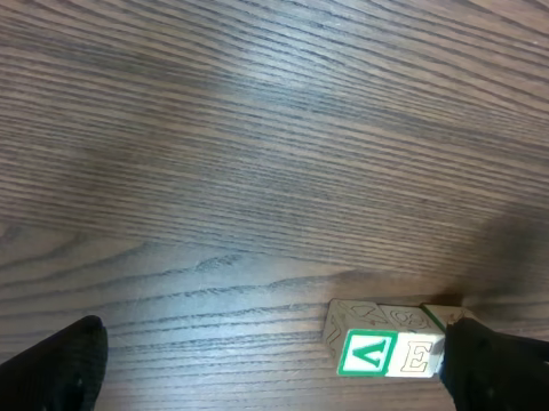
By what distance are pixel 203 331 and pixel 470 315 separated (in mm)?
170

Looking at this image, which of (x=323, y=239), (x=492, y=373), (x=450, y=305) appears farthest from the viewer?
(x=450, y=305)

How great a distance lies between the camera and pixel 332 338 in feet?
0.707

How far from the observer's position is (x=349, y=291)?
224mm

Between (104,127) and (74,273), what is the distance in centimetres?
7.9

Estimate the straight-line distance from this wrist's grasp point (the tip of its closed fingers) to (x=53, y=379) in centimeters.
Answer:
4.8

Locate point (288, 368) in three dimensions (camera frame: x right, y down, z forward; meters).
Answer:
(0.009, 0.103, 0.234)

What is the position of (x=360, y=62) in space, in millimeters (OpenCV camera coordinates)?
(43, -72, 186)

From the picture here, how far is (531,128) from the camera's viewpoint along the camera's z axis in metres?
0.211

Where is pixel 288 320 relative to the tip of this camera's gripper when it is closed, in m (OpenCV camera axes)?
(0.010, 0.035, 0.128)

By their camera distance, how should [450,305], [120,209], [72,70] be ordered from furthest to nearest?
1. [450,305]
2. [120,209]
3. [72,70]

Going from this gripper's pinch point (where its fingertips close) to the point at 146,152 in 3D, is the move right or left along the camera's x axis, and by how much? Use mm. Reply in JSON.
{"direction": "left", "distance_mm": 62}

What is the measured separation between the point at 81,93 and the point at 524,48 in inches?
8.91

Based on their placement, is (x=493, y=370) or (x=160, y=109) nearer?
(x=493, y=370)

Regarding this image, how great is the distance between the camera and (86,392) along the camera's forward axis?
3.33 inches

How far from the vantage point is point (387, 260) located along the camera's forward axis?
0.728ft

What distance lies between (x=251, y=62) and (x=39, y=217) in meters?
0.129

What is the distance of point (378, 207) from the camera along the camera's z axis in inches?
8.29

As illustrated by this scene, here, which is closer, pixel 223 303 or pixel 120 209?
pixel 120 209

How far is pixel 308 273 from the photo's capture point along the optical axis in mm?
216

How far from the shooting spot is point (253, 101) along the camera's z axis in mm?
183

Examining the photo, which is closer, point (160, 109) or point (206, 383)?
point (160, 109)

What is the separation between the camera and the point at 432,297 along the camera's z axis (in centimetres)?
23.5

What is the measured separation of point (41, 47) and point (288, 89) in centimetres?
11.2

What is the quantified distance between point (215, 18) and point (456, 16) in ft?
0.396

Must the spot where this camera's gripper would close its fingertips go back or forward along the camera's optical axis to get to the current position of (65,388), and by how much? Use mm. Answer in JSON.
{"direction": "back", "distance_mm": 18}

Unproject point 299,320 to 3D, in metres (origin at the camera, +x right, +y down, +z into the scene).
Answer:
(0.015, 0.069, 0.224)
